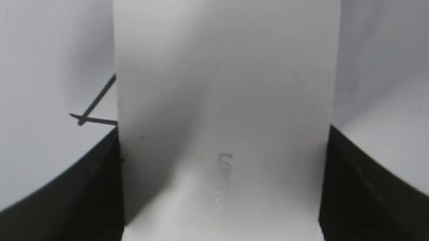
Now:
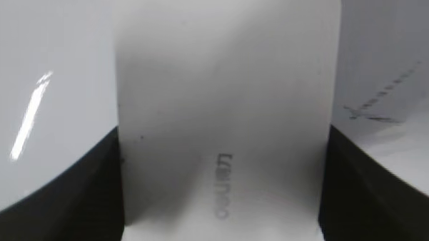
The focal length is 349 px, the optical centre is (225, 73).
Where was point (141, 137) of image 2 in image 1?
moved
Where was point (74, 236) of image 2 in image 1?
on the gripper
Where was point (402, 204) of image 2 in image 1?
on the gripper
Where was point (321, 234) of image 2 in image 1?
on the gripper
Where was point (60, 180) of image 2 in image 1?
on the gripper
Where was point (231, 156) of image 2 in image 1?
moved
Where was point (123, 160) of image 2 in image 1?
on the gripper
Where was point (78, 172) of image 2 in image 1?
on the gripper
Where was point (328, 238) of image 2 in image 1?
on the gripper
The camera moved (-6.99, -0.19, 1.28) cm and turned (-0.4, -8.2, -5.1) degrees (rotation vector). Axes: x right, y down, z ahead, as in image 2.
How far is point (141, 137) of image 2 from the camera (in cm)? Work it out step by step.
Match in image 1: it moved, so can't triangulate
Estimated depth: about 9.9 cm
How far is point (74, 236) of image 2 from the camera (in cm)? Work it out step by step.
Match in image 1: it moves with the camera, so can't triangulate
Estimated depth: about 7.2 cm
